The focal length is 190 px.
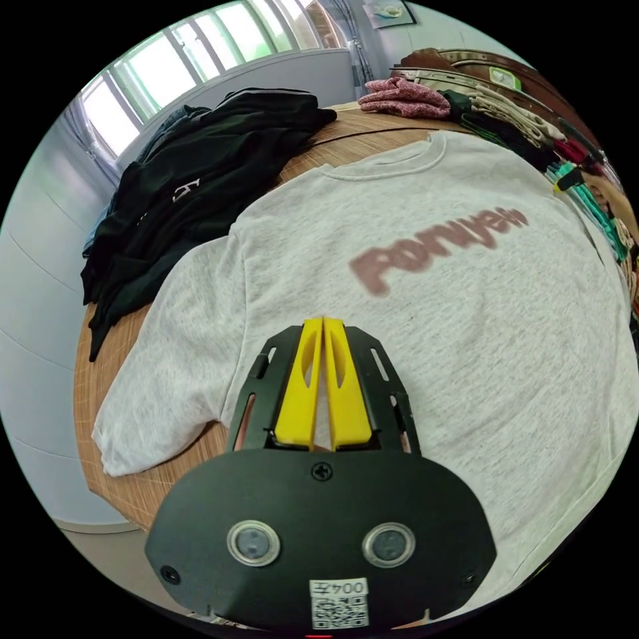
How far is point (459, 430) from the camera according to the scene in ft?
0.440

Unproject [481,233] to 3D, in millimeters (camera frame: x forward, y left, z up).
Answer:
(213, -253, 149)

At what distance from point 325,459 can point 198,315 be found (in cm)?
27.4

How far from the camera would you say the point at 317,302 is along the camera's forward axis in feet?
0.745

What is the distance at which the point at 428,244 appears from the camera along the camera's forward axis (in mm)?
226

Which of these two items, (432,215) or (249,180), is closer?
(432,215)

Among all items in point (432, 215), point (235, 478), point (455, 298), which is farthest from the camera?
point (432, 215)

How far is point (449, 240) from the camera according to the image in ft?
0.724

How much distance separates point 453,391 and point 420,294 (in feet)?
0.370

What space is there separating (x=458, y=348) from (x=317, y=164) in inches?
20.86

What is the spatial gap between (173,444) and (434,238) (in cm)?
46.5

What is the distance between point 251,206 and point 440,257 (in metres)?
0.349

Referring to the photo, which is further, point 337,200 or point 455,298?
point 337,200

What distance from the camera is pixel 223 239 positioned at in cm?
30.5

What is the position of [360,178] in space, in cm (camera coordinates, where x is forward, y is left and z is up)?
(30.5, -7.5, 30.0)

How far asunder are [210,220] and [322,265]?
0.930ft

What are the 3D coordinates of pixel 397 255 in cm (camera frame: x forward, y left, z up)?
(22.9, -9.9, 9.6)

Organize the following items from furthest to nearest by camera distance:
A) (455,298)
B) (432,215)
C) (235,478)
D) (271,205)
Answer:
(271,205), (432,215), (455,298), (235,478)

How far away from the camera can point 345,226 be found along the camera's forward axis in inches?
10.51

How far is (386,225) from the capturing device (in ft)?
0.828

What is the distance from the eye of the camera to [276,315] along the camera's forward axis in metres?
0.231

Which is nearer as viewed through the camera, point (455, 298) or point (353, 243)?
point (455, 298)

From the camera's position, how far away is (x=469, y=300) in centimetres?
18.3
